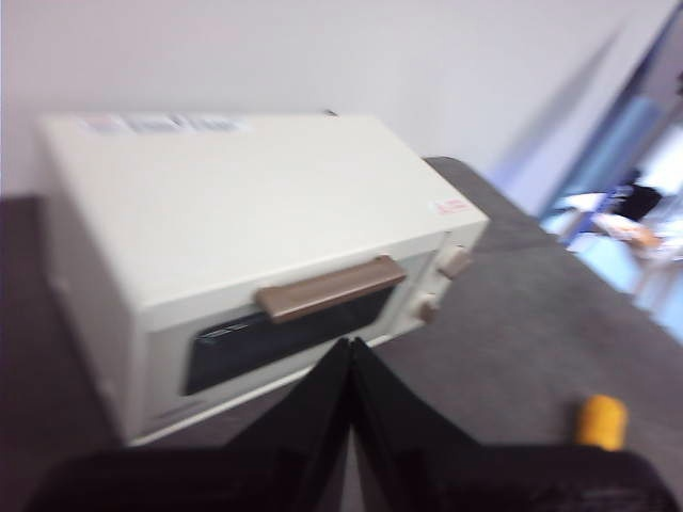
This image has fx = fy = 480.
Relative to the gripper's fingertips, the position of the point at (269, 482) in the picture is lower.
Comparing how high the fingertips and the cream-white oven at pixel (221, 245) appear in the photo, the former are lower.
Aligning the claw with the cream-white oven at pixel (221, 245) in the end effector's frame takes 93 mm to the left and 43 mm down.
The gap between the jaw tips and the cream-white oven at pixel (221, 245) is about 243 mm.
